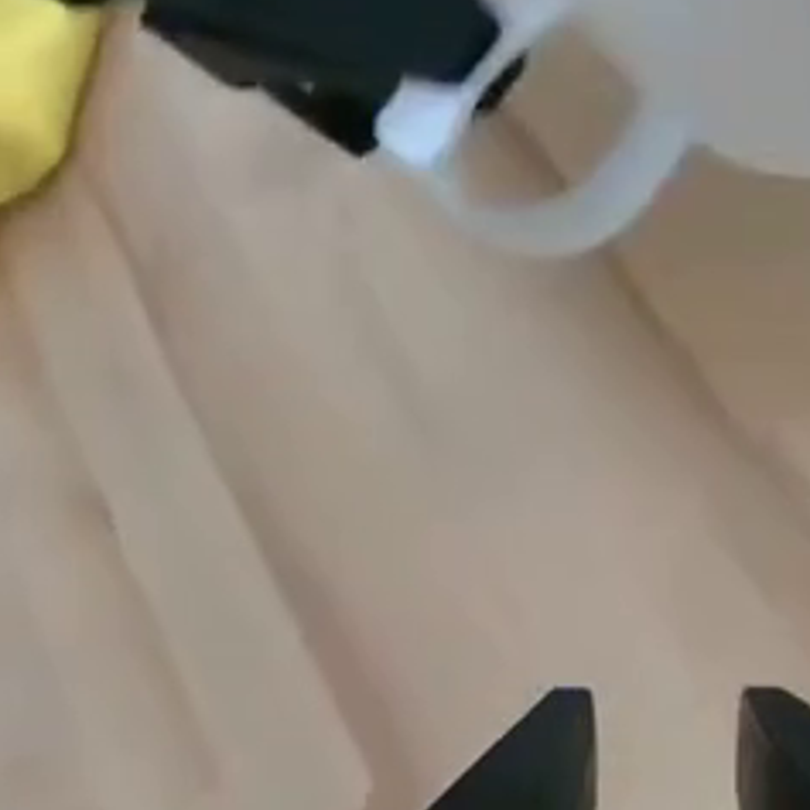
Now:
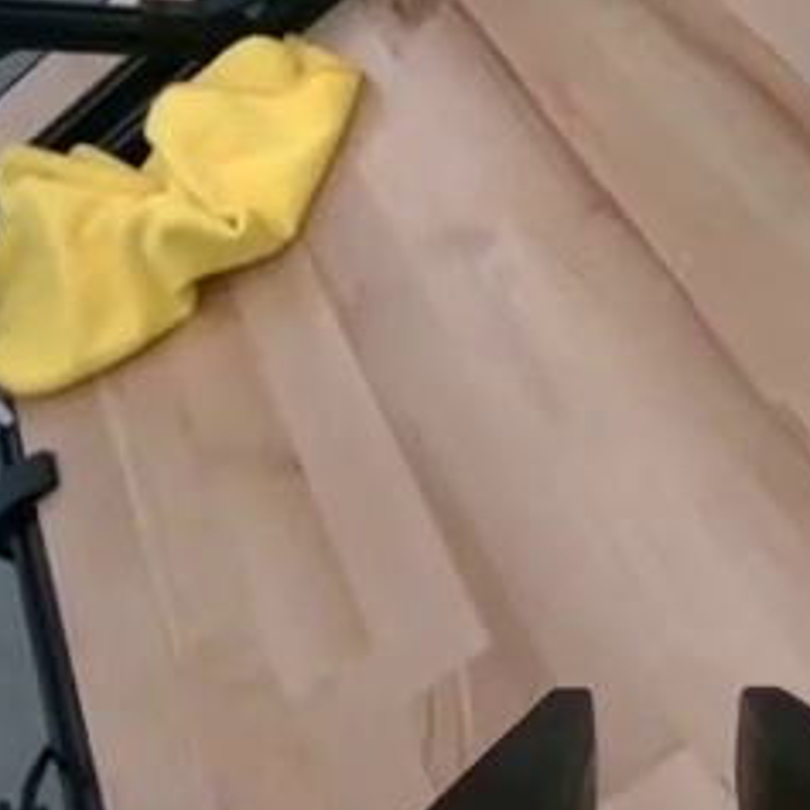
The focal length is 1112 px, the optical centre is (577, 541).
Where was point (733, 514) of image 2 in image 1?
[703, 617]
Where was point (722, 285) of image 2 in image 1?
[665, 233]
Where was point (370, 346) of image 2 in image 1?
[180, 329]
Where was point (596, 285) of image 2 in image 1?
[479, 233]
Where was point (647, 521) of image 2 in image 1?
[579, 620]
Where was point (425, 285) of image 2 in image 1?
[243, 233]
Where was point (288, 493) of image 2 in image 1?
[97, 550]
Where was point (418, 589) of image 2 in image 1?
[275, 705]
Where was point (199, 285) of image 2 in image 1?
out of view
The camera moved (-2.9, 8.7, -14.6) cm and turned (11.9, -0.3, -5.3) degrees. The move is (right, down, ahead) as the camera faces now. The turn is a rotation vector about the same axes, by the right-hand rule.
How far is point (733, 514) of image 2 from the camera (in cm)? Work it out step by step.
In image 1: (703, 617)
Lens distortion: small
With the camera's turn undone = (703, 617) rotated by (-11.9, 0.3, 5.3) degrees = (695, 868)
Shift in y = 868 - 514 = 354 px
Pixels from centre = 868 - 541 = 327 px
Depth = (focal length × move down - pixels from centre × move ahead) / shift = (1112 × 8.7 - 327 × (-14.6)) / 354 = (9674.4 - (-4774.2)) / 354 = 14448.6 / 354 = 40.8 cm
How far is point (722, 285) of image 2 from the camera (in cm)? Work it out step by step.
In image 1: (665, 233)
Lens distortion: small
With the camera's turn undone = (665, 233) rotated by (-11.9, 0.3, 5.3) degrees = (684, 480)
Shift in y = 480 - 285 = 195 px
Pixels from centre = 480 - 541 = -61 px
Depth = (focal length × move down - pixels from centre × move ahead) / shift = (1112 × 8.7 - (-61) × (-14.6)) / 195 = (9674.4 - 890.6) / 195 = 8783.8 / 195 = 45.0 cm
